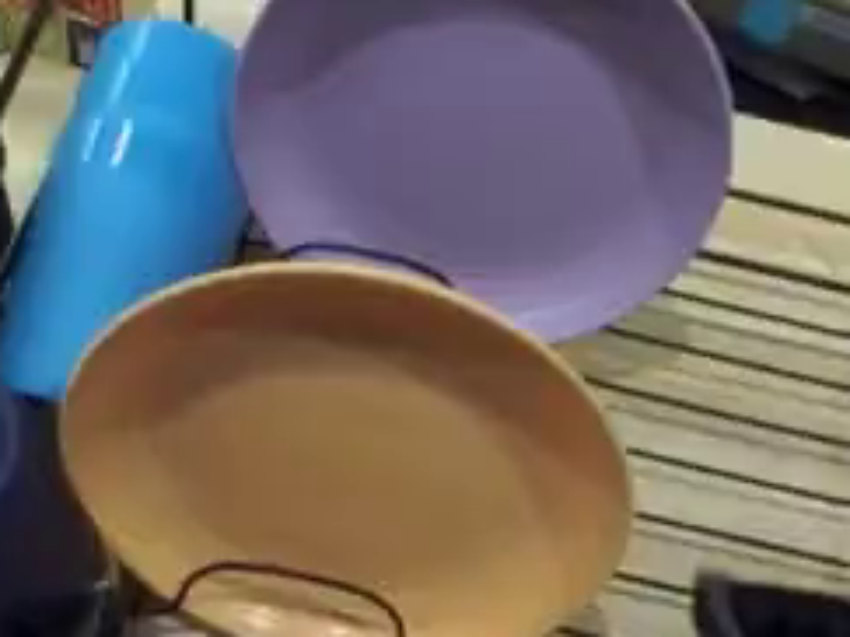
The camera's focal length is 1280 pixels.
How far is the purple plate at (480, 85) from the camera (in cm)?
44.0
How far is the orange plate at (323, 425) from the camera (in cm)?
38.1
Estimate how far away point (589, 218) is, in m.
0.480
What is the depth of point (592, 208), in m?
0.476
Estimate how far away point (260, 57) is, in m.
0.437
